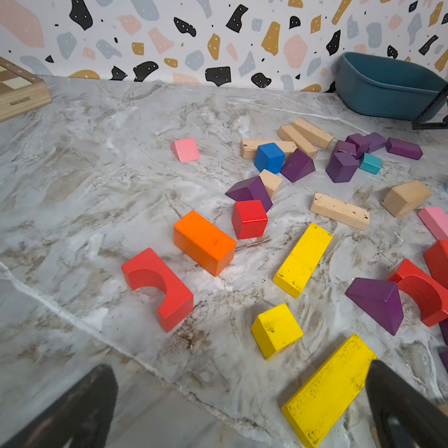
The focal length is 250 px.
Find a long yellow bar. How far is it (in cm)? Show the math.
Pixel: (328, 387)
Endpoints: (295, 431), (371, 350)
Size in pixels = sqrt((371 - 295)^2 + (431 - 350)^2) = 111 px
Actual size: about 8.8 cm
Depth = focal length * actual size / size in pixels = 250 * 8.8 / 111 = 19.8 cm
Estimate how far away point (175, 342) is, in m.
0.200
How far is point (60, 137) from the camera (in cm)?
31.8
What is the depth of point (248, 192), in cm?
29.3
